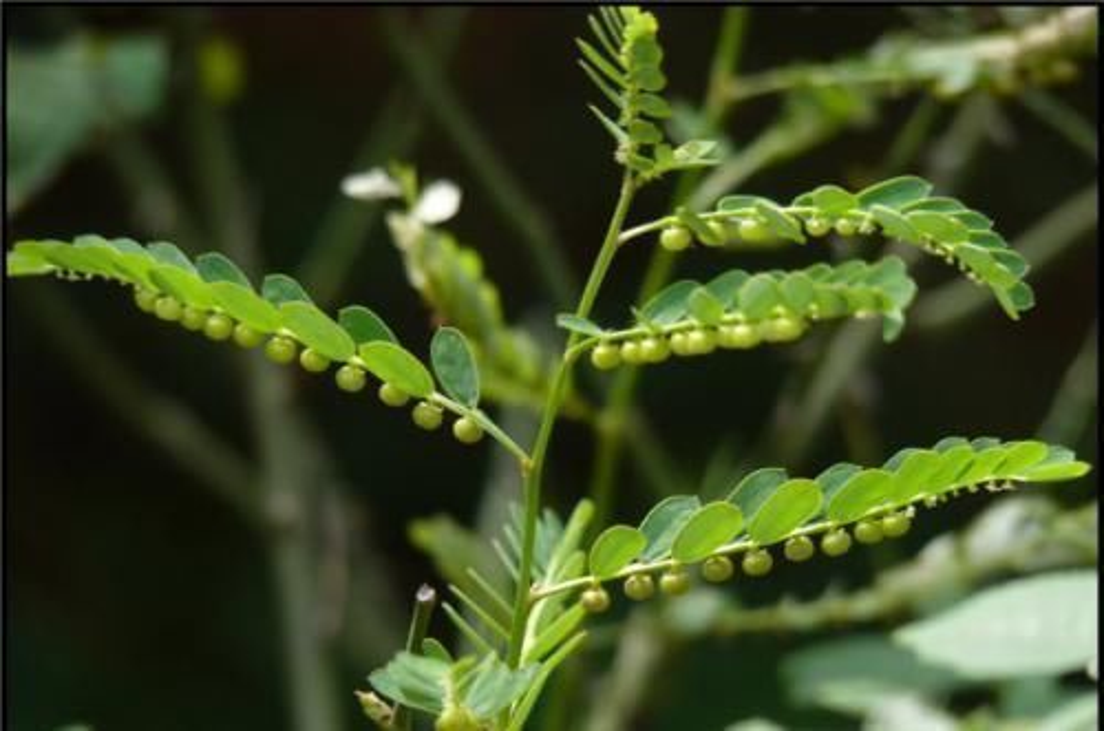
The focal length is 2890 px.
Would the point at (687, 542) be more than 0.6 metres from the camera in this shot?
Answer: no
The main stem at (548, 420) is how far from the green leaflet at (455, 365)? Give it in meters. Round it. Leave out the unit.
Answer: 0.02
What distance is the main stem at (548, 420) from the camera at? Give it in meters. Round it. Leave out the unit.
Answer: 0.28
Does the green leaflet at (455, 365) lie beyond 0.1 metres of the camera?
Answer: yes
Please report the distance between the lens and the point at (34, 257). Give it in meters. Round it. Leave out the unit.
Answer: 0.29
